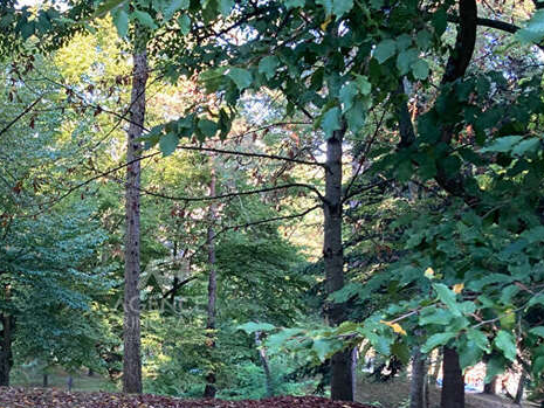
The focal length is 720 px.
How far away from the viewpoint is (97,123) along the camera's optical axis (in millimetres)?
11516

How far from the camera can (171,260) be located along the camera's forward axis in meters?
14.8

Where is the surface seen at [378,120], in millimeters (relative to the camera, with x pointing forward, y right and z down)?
(7748, 1038, -809)

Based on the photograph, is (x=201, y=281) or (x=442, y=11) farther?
(x=201, y=281)

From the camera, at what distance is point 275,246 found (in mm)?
14059

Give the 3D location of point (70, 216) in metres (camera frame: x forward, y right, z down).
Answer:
(12.13, -3.46, 0.21)

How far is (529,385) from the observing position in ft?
8.54

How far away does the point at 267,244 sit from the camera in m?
14.0

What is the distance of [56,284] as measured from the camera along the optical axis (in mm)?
11678

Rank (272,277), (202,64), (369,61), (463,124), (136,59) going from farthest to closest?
1. (272,277)
2. (136,59)
3. (202,64)
4. (463,124)
5. (369,61)

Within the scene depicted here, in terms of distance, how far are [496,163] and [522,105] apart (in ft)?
1.19

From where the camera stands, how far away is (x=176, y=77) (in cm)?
405

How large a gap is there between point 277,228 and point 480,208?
1087cm

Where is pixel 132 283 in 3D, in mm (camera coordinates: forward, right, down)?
(9473, -1864, 1060)

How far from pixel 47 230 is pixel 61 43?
4.91 meters

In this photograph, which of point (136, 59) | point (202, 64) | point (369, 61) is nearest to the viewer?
point (369, 61)

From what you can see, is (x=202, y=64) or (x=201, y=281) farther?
(x=201, y=281)

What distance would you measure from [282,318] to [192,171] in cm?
343

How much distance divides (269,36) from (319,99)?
1.34 feet

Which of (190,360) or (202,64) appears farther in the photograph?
(190,360)

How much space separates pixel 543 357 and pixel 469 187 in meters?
1.35

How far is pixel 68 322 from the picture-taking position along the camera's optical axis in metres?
12.3

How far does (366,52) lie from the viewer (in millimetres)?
2935
